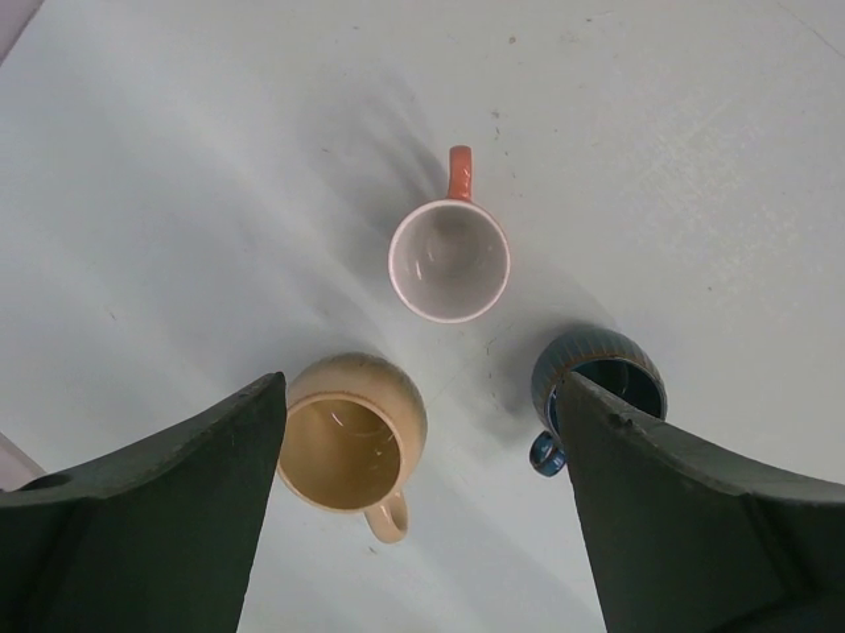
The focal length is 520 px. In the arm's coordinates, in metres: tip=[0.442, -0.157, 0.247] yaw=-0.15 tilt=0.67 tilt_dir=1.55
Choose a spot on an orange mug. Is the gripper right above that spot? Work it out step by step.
Orange mug: pixel (449, 257)
Where the gripper would land: (457, 283)
Offset right in the image ≈ -0.006 m
Offset up in the image ≈ 0.014 m
Image right, in the arm's axes = (cos(yaw), sin(yaw)) = (cos(-0.15), sin(-0.15)) = (0.989, -0.149)
Image up, in the arm's axes = (-sin(yaw), cos(yaw)) = (0.149, 0.989)
Move = offset right × image right + offset up × image up = -0.006 × (0.989, -0.149) + 0.014 × (0.149, 0.989) = (-0.004, 0.015) m
New position = tip + move = (0.442, -0.157) + (-0.004, 0.015) = (0.438, -0.142) m
Length of the move = √((-0.004)² + 0.015²) = 0.016 m
Lined up (within 0.02 m)? 0.016 < 0.02, so yes
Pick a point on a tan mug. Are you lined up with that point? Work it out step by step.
Tan mug: pixel (350, 442)
Where the gripper would land: (457, 283)
Offset right in the image ≈ -0.083 m
Offset up in the image ≈ -0.128 m
Image right, in the arm's axes = (cos(yaw), sin(yaw)) = (cos(-0.15), sin(-0.15)) = (0.989, -0.149)
Image up, in the arm's axes = (-sin(yaw), cos(yaw)) = (0.149, 0.989)
Move = offset right × image right + offset up × image up = -0.083 × (0.989, -0.149) + (-0.128) × (0.149, 0.989) = (-0.101, -0.114) m
New position = tip + move = (0.442, -0.157) + (-0.101, -0.114) = (0.341, -0.271) m
Length of the move = √((-0.101)² + (-0.114)²) = 0.152 m
Lined up (within 0.02 m)? 0.152 ≥ 0.02, so no
